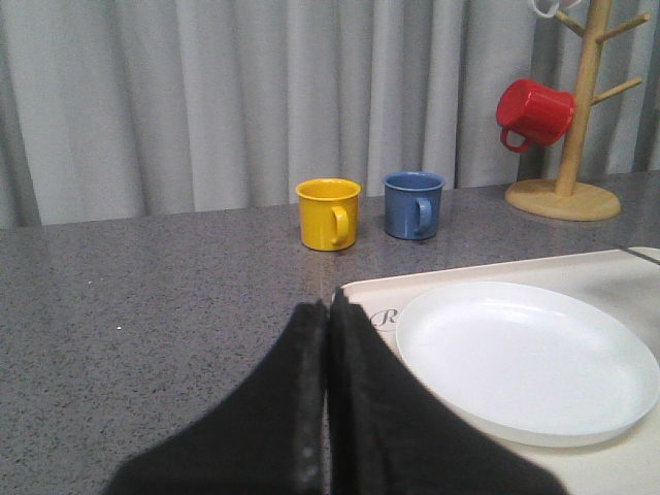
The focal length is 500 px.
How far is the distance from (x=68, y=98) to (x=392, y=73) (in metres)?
0.43

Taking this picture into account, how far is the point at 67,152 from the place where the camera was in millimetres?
663

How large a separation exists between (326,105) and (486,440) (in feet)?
2.27

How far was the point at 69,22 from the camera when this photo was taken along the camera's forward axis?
608mm

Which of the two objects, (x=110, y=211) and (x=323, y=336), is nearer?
(x=323, y=336)

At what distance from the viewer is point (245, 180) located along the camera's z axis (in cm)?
73.7

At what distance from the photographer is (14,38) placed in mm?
605

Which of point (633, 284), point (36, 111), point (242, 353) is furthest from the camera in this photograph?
point (36, 111)

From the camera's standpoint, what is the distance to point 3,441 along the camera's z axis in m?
0.33

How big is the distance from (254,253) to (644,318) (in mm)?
398

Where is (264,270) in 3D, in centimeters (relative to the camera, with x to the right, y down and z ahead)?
(-7.3, 5.1, 55.4)

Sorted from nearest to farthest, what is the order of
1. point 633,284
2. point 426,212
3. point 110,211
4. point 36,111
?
point 633,284 → point 426,212 → point 36,111 → point 110,211

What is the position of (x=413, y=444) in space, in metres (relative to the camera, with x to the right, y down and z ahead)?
(0.011, 0.028, 0.065)

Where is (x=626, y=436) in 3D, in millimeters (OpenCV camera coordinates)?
(189, 135, 325)

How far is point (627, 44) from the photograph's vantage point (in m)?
0.79

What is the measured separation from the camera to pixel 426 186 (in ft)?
2.11

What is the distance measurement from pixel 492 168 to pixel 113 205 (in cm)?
57.6

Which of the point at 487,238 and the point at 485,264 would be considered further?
the point at 487,238

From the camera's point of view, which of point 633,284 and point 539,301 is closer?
point 539,301

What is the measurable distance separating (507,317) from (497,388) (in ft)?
0.33

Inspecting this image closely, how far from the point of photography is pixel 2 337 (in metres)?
0.44

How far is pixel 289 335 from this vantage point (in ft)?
0.34

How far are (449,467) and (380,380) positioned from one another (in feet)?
0.08
